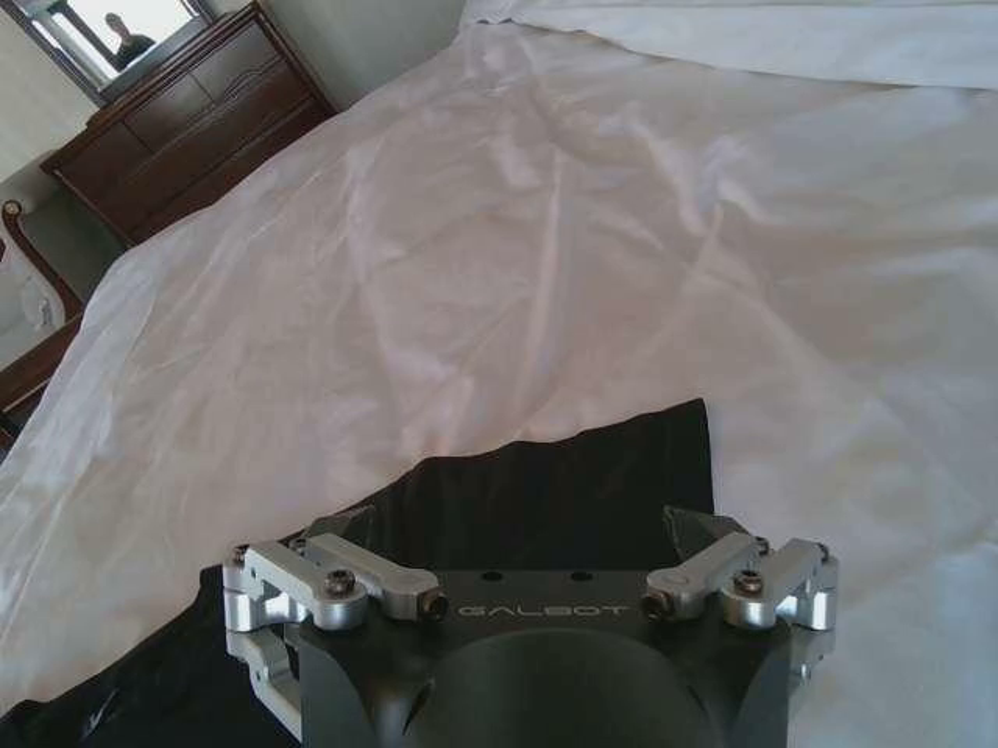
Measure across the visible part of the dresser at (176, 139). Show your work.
True span ≈ 111.3 cm
Endpoints: (88, 205), (293, 53)
Apparent span = √((293 - 88)² + (205 - 53)²) = 255 px
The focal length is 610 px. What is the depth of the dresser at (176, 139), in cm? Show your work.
Distance = focal length × true span / apparent span = 610 × 111.3 / 255 = 266.2 cm
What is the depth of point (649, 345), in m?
0.38
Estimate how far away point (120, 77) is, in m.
2.77
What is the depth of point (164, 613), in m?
0.46
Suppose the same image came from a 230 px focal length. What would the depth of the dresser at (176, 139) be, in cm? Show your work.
Distance = focal length × true span / apparent span = 230 × 111.3 / 255 = 100.4 cm
